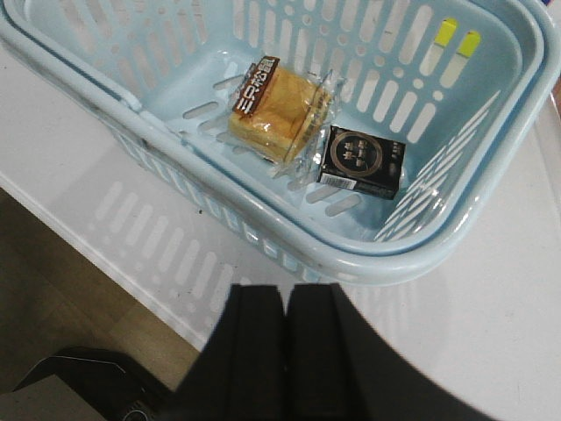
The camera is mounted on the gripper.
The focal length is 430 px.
[request] Is the spot at pixel (308, 88) located more distant from the camera compared to the spot at pixel (88, 295)? Reply YES or NO.
[reply] NO.
[request] I want to know how far the spot at pixel (316, 330) is from the camera. Report lengths in centimeters.
[reply] 9.3 cm.
[request] is the spot at pixel (17, 335) closer than 85 cm to the camera
Reply YES or NO.
[reply] NO.
[request] Distance from camera: which is greater, the spot at pixel (74, 177) or the spot at pixel (296, 369)?
[reply] The spot at pixel (74, 177).
[request] From this vantage point, how far off is the spot at pixel (202, 374) in centimeters?
[reply] 7.9 cm.
